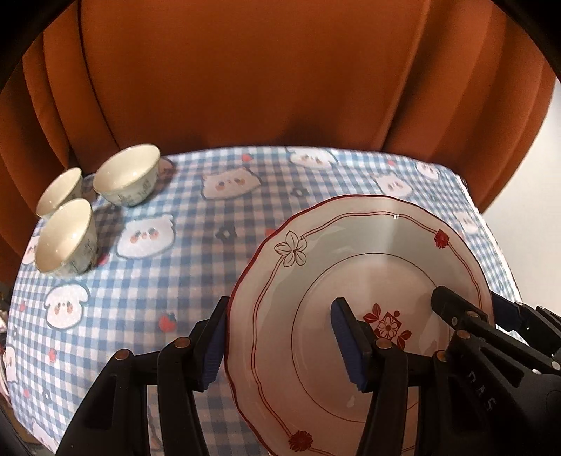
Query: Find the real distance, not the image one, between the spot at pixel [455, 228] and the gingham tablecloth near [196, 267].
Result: 20.2 inches
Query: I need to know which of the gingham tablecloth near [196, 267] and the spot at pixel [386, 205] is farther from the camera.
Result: the gingham tablecloth near [196, 267]
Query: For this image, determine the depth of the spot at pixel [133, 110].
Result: 10.8 inches
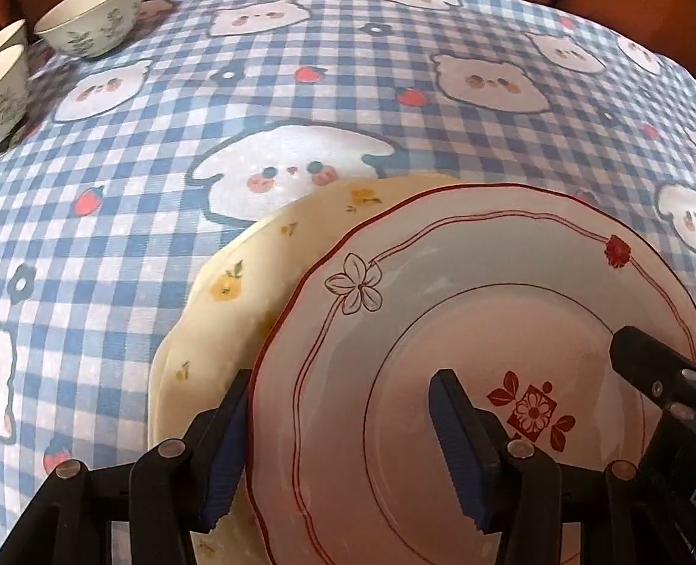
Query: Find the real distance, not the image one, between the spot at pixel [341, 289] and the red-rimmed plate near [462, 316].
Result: 1.9 inches
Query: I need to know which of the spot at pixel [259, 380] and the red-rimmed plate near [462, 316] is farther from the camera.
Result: the red-rimmed plate near [462, 316]
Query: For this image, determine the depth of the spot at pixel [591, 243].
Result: 5.0 inches
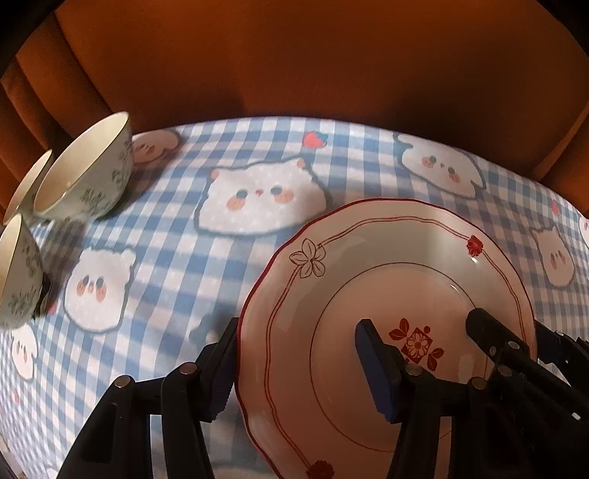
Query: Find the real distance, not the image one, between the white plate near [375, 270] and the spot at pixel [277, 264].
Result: 2.3 inches
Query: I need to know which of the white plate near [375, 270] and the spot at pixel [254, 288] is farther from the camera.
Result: the white plate near [375, 270]
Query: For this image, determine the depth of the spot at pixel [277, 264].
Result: 4.5 inches
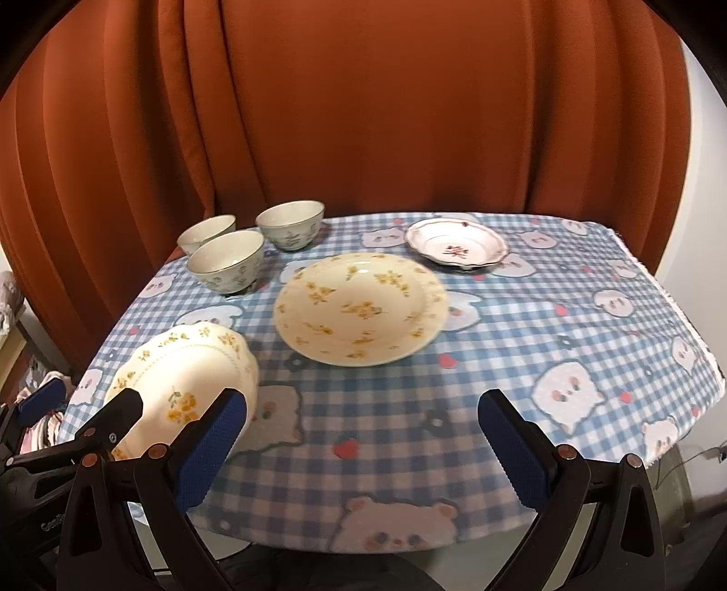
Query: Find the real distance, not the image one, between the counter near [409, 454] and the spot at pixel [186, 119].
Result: 25.9 inches
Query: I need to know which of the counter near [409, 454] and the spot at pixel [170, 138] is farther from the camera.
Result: the spot at pixel [170, 138]
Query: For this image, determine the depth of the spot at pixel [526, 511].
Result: 6.3 inches
